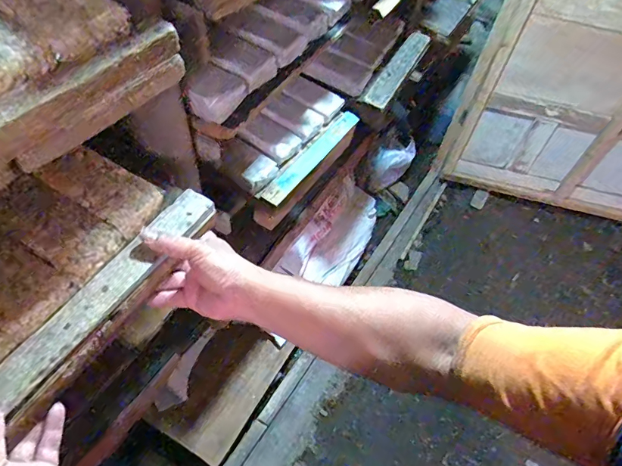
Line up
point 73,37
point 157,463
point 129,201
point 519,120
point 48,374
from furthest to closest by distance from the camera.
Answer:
point 519,120, point 157,463, point 129,201, point 48,374, point 73,37

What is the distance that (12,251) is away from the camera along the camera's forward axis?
40.5 centimetres

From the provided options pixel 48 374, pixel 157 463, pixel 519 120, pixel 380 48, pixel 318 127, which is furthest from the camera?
pixel 519 120

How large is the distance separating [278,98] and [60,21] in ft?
1.965

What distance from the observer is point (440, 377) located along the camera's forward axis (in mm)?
403

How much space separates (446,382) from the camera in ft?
1.324

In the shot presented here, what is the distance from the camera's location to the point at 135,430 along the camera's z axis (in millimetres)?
1176

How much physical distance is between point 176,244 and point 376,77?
2.269 feet

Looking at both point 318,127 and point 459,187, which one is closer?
point 318,127

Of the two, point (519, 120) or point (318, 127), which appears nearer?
point (318, 127)

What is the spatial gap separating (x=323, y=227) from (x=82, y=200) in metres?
1.094

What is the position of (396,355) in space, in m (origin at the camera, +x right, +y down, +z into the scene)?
(0.083, 0.120, 0.416)

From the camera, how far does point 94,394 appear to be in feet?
3.787

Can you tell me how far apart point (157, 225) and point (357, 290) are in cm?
22.8

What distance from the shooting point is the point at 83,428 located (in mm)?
1129

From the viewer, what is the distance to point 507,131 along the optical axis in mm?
1677

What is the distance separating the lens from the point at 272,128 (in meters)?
0.801

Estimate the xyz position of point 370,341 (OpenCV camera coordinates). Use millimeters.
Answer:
(59, 108, 424)

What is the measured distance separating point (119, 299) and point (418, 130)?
1.507 meters

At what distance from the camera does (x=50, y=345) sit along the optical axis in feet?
1.266

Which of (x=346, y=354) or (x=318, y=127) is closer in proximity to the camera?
(x=346, y=354)

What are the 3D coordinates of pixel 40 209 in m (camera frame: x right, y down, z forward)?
(-0.269, -0.023, 0.426)

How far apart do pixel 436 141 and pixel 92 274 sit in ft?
5.146
